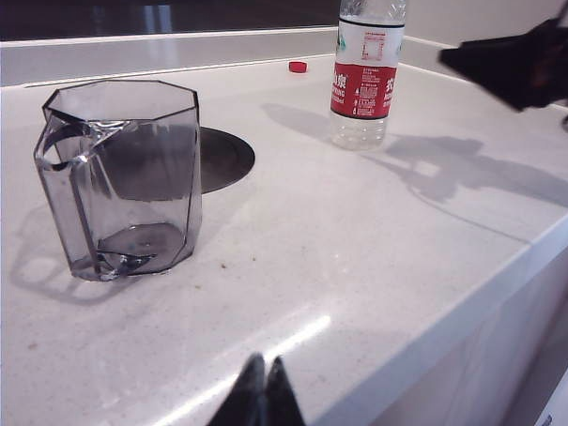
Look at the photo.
Please report the left/right offset of the bottle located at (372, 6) from the gripper. Use cm. Reply in plain English.
=> The left/right gap between the gripper fingers and the bottle measures 6.5 cm right.
On the wrist camera, does the arm need to shift up or down to be pointed dead at the bottle? Reply in plain English.
=> Aiming the end effector at the bottle requires, in the camera image, a move up.
how much further forward from the jaw tips to the bottle
Use cm. Reply in plain English.
=> To be level with the bottle, the gripper must still advance 37.5 cm.
